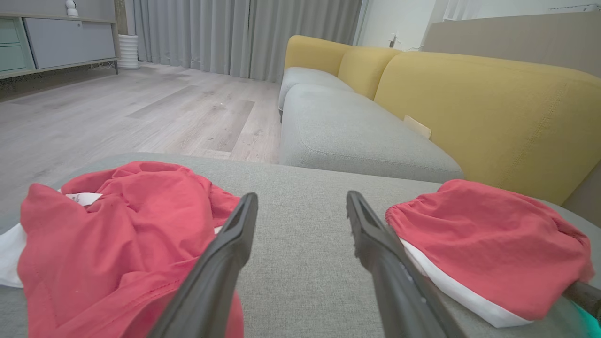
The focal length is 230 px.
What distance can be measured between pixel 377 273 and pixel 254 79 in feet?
12.318

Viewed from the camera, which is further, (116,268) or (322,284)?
(322,284)

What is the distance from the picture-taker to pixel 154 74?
2578 mm

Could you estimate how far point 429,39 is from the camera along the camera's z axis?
1.554m

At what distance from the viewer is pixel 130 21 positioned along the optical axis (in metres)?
2.845

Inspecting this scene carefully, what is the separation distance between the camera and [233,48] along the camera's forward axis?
3246 mm

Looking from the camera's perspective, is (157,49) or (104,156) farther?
(157,49)

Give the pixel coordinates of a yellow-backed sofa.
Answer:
[469,103]

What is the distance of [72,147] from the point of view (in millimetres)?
1018

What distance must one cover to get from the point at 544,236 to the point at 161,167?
46.6 cm

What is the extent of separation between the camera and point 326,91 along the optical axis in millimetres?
1288

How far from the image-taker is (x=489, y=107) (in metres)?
0.714

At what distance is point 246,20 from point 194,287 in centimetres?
380.9

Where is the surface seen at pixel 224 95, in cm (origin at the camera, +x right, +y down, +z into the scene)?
(-76.8, -85.2, 230.6)

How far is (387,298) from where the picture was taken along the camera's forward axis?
2.53 inches

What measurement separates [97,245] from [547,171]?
3.179 feet

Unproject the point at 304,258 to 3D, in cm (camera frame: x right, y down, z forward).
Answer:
(0.4, 8.3, 24.2)

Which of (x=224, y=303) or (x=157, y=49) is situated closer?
(x=224, y=303)
